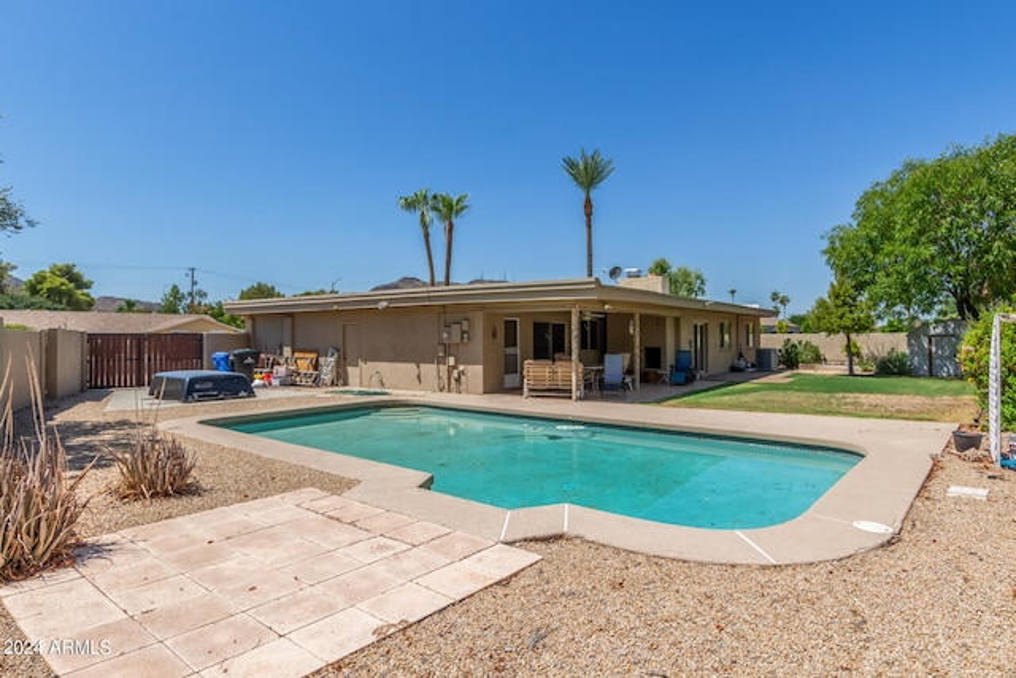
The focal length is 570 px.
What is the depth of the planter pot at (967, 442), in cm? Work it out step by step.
Endpoints: (952, 437), (983, 437)
Real size ≈ 37.7 cm
Size in pixels = 983 − 952 = 31 px
Distance from the camera = focal length × real size ÷ size in pixels = 570 × 37.7 ÷ 31 = 693.2 cm
